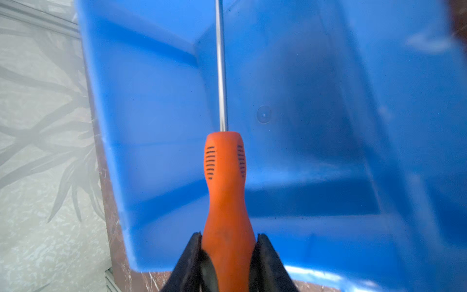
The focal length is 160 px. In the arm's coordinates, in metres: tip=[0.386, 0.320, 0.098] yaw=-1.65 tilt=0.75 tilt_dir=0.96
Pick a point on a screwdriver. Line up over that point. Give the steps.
Screwdriver: at (227, 241)
Going straight down, the gripper lands at: (277, 195)
Error right in the picture ≈ 0.013 m, ignoring height (the point only appears left of the landing spot because of the viewpoint)
Error up in the picture ≈ 0.014 m, ignoring height (the point only appears below the landing spot because of the viewpoint)
Picture right, in the arm's axes = (cos(yaw), sin(yaw)) = (cos(-1.65), sin(-1.65)) = (-0.079, -0.997)
Picture up, in the arm's axes = (-sin(yaw), cos(yaw)) = (0.997, -0.079)
Move = error right × picture right + error up × picture up = 0.013 × (-0.079, -0.997) + 0.014 × (0.997, -0.079) = (0.013, -0.014) m
Target = tip + move = (0.386, 0.320) + (0.013, -0.014) = (0.399, 0.306) m
Distance to move = √(0.013² + (-0.014)²) = 0.019 m
Lined up to begin with (within 0.02 m)? 0.019 < 0.02, so yes
